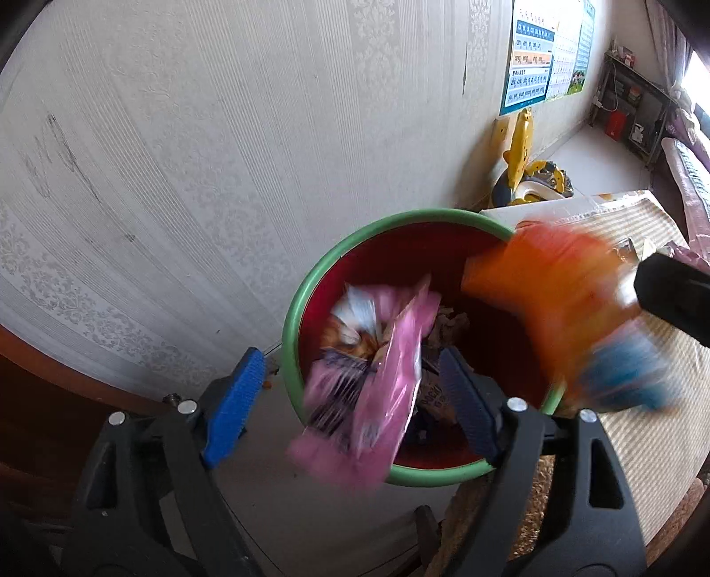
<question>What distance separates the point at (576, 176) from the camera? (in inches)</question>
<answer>Its depth is about 38.5 inches.</answer>
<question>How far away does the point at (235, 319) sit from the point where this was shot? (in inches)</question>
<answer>Around 18.0 inches.</answer>
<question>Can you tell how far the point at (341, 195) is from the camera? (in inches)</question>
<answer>I'd say 16.6 inches.</answer>
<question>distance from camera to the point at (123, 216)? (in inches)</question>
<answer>Looks like 8.4 inches.</answer>
